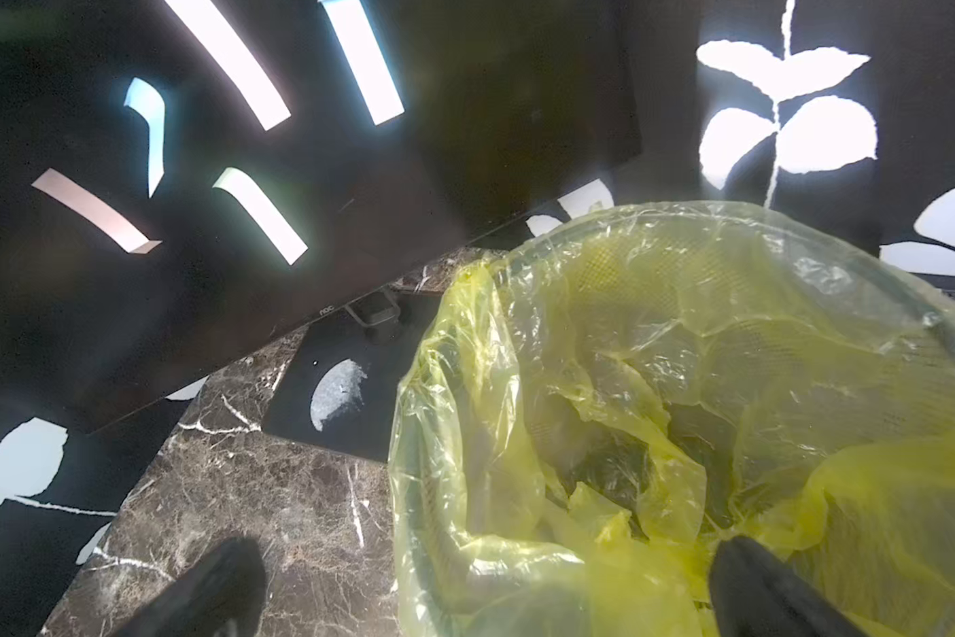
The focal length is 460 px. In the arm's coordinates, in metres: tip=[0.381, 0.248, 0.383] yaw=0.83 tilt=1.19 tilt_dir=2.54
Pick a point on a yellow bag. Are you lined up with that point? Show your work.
Yellow bag: pixel (892, 279)
Going straight down, the gripper lands at: (576, 628)
Offset right in the image ≈ 0.152 m
Offset up in the image ≈ 0.109 m
Image right, in the arm's axes = (cos(yaw), sin(yaw)) = (cos(0.83), sin(0.83)) = (0.675, 0.738)
Image up, in the arm's axes = (-sin(yaw), cos(yaw)) = (-0.738, 0.675)
Move = offset right × image right + offset up × image up = 0.152 × (0.675, 0.738) + 0.109 × (-0.738, 0.675) = (0.022, 0.186) m
Target = tip + move = (0.381, 0.248) + (0.022, 0.186) = (0.403, 0.434) m
Distance to move = √(0.022² + 0.186²) = 0.187 m
Lined up (within 0.02 m)? 0.187 ≥ 0.02, so no
